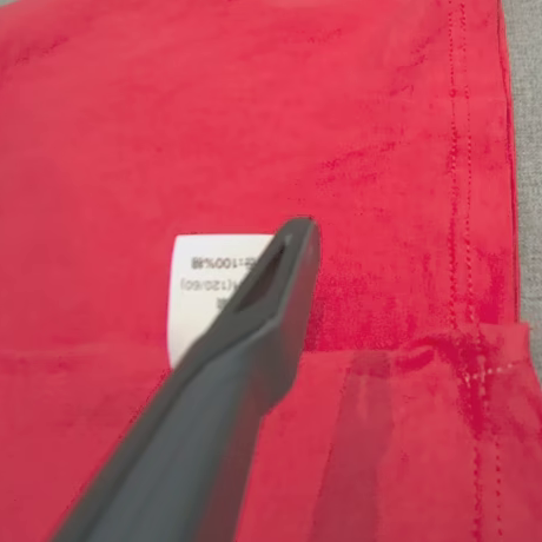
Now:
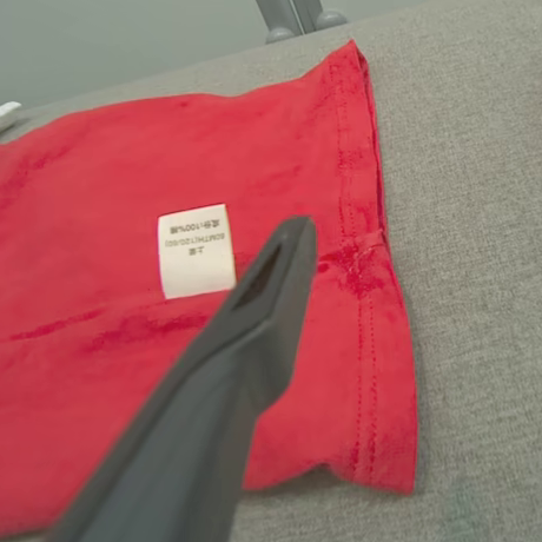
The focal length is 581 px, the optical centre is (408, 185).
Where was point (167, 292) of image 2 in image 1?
[175, 331]
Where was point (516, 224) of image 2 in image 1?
out of view
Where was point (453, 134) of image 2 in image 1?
out of view
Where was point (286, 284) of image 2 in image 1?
on the gripper
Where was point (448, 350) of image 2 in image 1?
out of view
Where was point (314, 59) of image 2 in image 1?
out of view
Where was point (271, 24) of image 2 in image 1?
out of view
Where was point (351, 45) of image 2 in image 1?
out of view
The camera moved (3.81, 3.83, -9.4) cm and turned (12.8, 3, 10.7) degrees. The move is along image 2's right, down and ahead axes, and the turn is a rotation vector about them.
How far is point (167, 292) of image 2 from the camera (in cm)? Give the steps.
Same point in image 1: (175, 331)
Lens distortion: small
With the camera's turn undone = (175, 331) rotated by (-12.8, -3, -10.7) degrees = (162, 535)
Shift in y = 535 - 292 = 243 px
Pixels from centre = 535 - 185 = 350 px
Depth = (focal length × move down - pixels from centre × move ahead) / shift = (581 × 3.83 - 350 × (-9.4)) / 243 = (2225.23 - (-3290)) / 243 = 5515.23 / 243 = 22.7 cm
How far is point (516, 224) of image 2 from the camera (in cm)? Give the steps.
Same point in image 1: out of view, so can't triangulate
Depth by eye ≈ 23.1 cm
